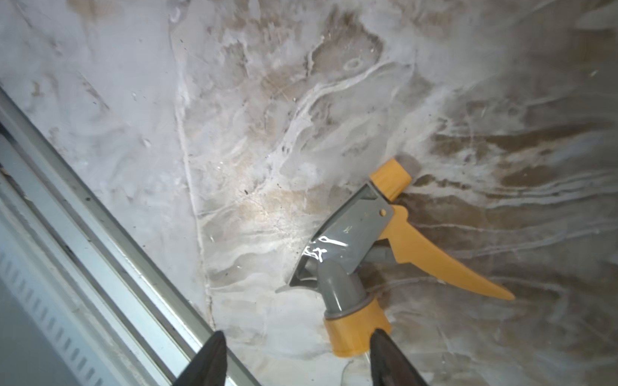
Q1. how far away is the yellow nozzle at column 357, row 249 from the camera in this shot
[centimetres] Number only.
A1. 12.2

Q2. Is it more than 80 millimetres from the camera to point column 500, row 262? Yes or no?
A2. Yes

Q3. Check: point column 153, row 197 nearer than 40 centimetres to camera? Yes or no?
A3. Yes

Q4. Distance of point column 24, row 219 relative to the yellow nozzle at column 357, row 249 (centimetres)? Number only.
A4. 28.5

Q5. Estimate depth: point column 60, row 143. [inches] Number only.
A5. 7.5

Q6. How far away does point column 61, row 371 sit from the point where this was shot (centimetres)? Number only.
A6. 21.1

